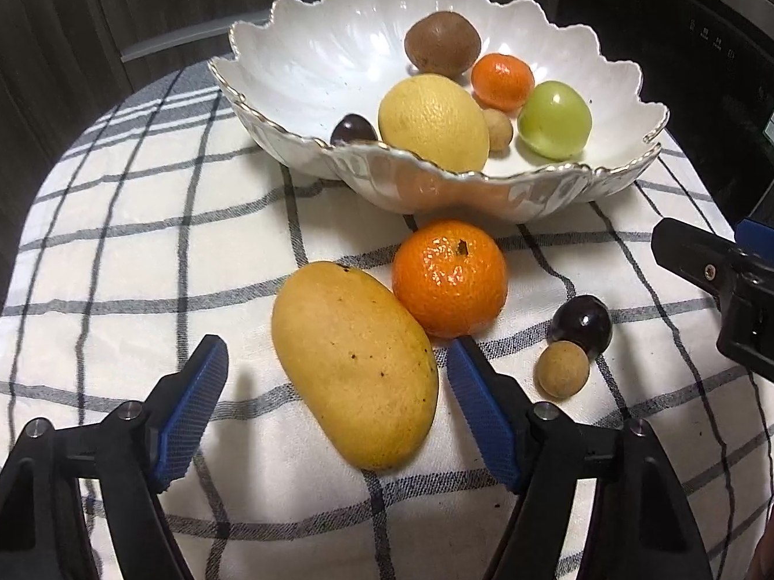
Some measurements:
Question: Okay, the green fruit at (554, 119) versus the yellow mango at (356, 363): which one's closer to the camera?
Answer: I'd say the yellow mango.

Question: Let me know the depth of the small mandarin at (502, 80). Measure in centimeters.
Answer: Depth: 20.3 centimeters.

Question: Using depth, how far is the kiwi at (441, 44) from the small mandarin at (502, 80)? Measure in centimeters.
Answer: Around 5.4 centimeters, point to point.

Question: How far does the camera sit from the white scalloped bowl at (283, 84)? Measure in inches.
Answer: 8.9 inches or so.

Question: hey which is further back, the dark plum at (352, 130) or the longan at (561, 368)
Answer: The dark plum, it's more distant.

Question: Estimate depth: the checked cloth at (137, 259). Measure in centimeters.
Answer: 17.8 centimeters, roughly.

